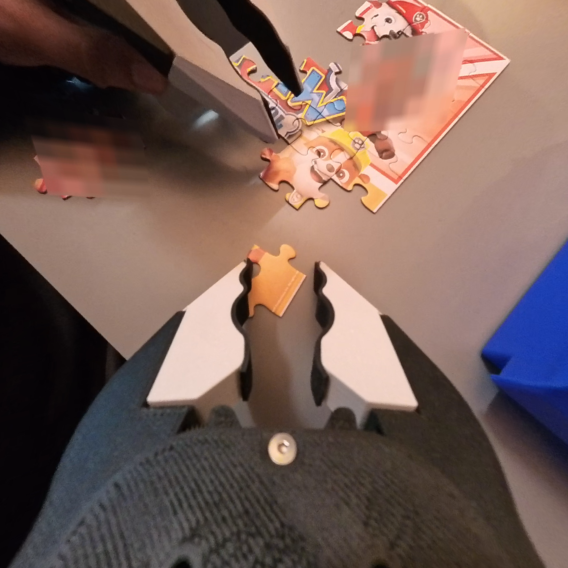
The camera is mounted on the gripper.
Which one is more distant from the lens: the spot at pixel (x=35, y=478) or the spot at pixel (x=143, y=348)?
the spot at pixel (x=35, y=478)
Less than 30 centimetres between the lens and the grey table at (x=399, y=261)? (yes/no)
yes
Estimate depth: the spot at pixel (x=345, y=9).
around 19.0 centimetres
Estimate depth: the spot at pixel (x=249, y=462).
around 4.8 centimetres
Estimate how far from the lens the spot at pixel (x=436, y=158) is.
around 17.0 centimetres
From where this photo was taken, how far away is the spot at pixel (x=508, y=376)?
around 11.6 centimetres
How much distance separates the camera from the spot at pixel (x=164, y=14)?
around 10.0 centimetres
